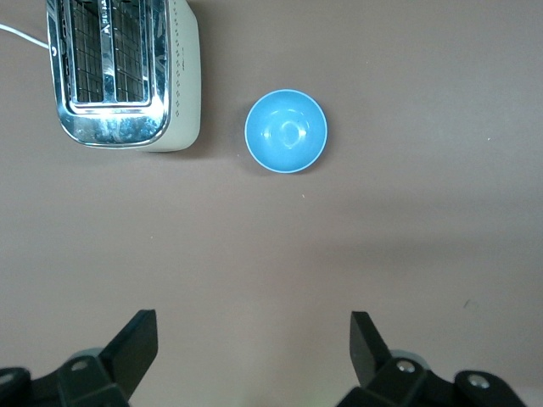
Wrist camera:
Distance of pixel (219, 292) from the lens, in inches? 25.1
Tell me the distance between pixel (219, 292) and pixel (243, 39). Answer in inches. 18.4
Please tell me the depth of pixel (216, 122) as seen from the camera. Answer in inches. 23.5
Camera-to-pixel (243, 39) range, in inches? 22.6
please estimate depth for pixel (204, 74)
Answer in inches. 23.0
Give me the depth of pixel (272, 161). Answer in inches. 22.7
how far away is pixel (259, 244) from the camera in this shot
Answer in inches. 24.5
